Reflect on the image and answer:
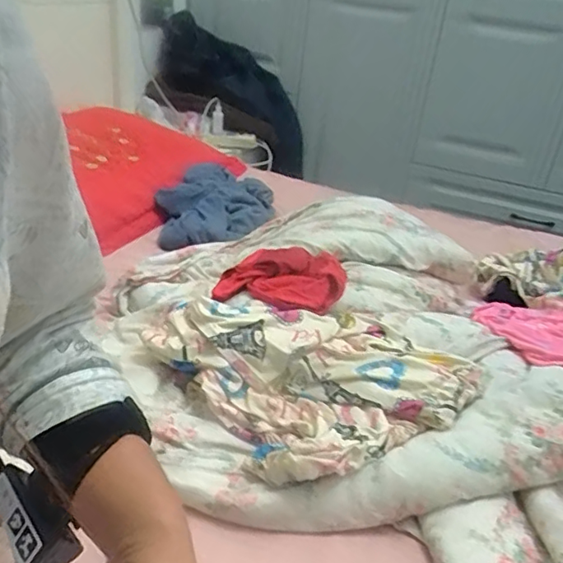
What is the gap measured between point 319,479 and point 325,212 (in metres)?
0.51

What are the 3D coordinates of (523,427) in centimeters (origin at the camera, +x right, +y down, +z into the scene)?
(25.0, 15.1, 57.9)

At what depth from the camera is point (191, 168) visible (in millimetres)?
1164

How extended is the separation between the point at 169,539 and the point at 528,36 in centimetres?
135.9

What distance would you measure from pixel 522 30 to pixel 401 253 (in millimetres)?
783

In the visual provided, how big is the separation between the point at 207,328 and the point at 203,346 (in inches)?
0.84

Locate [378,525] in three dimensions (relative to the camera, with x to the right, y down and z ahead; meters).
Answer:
(0.094, 0.236, 0.543)

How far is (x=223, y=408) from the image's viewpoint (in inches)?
23.95

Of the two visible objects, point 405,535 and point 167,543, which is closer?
point 167,543

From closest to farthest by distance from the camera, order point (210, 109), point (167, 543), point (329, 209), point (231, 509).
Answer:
point (167, 543) < point (231, 509) < point (329, 209) < point (210, 109)

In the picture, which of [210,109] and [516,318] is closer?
[516,318]

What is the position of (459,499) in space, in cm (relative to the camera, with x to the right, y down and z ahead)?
(17.1, 20.9, 53.9)

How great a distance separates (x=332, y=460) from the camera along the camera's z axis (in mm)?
525

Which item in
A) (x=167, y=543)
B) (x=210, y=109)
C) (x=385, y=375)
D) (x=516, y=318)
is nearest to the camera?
(x=167, y=543)

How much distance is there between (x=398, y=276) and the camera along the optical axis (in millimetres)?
800

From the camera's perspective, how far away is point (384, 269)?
0.79 metres

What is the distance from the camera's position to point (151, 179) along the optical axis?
3.657ft

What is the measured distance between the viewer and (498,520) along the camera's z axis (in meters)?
0.53

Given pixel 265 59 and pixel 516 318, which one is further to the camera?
pixel 265 59

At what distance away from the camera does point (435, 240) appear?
873 mm

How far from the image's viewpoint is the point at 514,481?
556 mm

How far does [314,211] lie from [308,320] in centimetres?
34.5

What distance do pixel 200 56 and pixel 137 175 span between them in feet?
2.47
